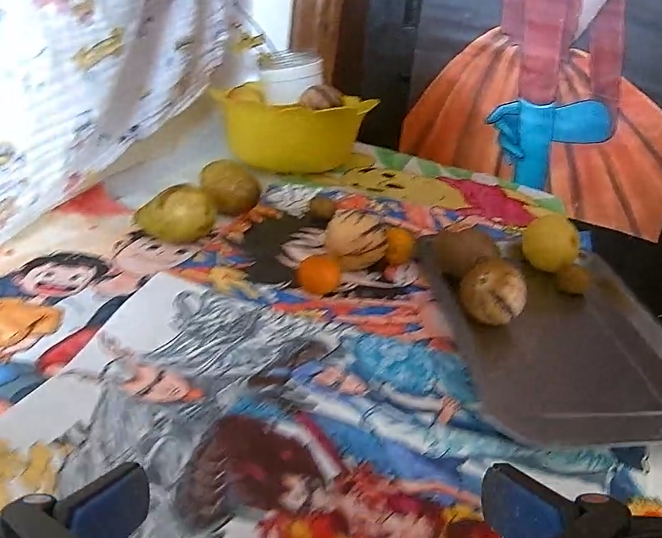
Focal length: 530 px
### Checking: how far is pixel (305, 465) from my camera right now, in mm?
Pixel (305, 465) sits about 224 millimetres away.

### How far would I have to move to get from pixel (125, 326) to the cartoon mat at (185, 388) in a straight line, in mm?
That's roughly 71 millimetres.

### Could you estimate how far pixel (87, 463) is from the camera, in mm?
Somewhere near 204 millimetres.

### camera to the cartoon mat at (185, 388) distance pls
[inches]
The camera is 10.8 inches from the cartoon mat at (185, 388).

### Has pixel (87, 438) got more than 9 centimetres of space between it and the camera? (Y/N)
Y

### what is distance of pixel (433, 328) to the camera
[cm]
Estimated at 37.4 centimetres.

